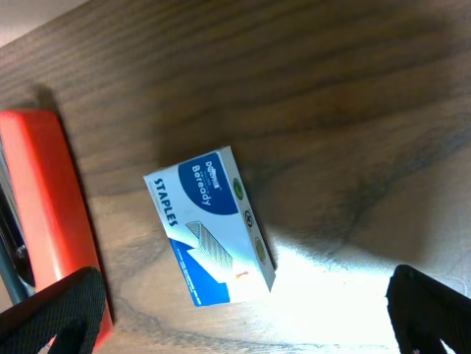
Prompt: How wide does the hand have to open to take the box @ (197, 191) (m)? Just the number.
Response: 0.031

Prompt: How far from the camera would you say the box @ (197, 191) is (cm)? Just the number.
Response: 10.3

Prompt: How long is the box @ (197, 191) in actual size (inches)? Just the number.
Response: 2.0

